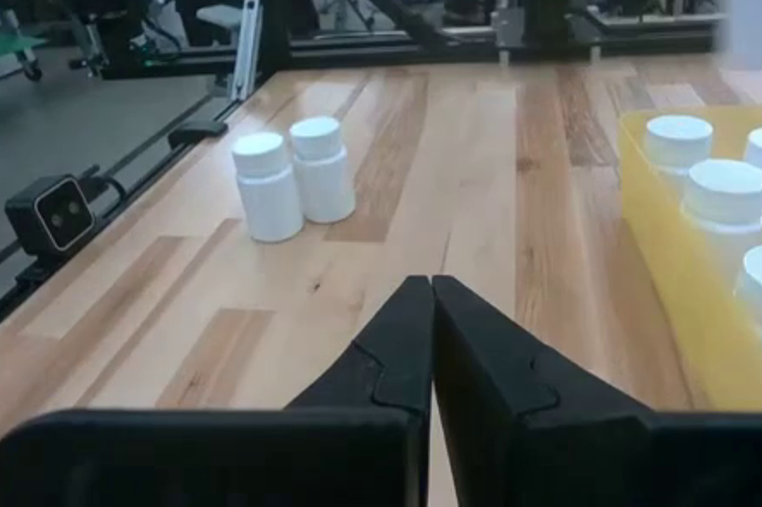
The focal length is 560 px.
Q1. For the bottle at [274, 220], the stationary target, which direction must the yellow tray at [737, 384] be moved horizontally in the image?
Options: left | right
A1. left

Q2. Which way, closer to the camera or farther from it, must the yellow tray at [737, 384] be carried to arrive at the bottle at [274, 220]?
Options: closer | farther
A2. farther

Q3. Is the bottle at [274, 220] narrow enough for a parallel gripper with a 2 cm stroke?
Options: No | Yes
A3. No

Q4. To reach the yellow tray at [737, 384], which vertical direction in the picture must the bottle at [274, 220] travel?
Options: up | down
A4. down

